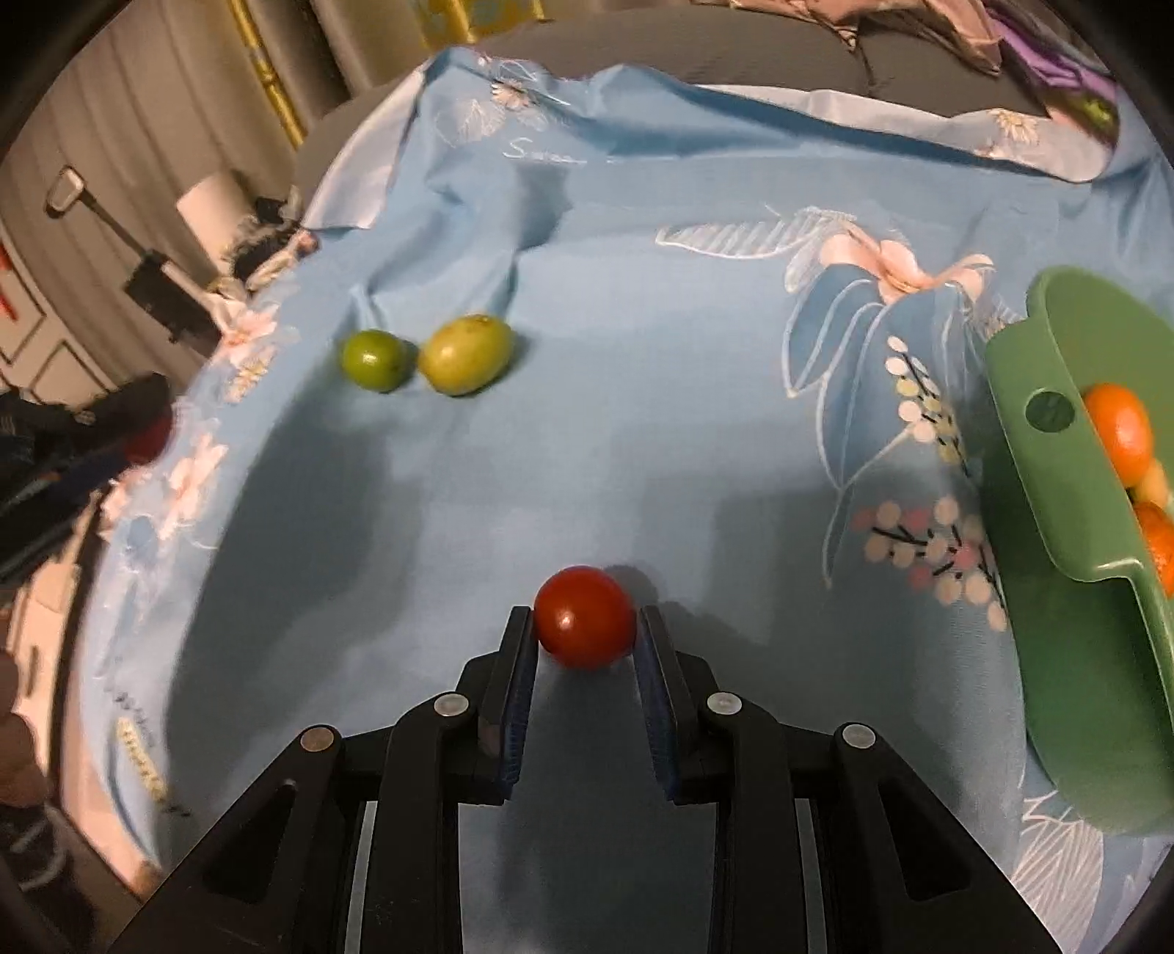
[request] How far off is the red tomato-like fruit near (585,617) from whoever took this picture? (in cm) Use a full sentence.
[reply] In this image, the depth of the red tomato-like fruit near (585,617) is roughly 11.1 cm.
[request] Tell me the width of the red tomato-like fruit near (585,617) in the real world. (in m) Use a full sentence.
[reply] The width across the red tomato-like fruit near (585,617) works out to 0.027 m.
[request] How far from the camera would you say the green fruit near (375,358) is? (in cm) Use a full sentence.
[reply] The green fruit near (375,358) has a depth from the camera of 21.2 cm.
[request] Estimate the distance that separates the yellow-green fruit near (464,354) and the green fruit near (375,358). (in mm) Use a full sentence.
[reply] The actual distance between the yellow-green fruit near (464,354) and the green fruit near (375,358) is close to 62 mm.
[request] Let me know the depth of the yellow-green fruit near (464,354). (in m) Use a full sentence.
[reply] The yellow-green fruit near (464,354) is at a depth of 0.189 m.
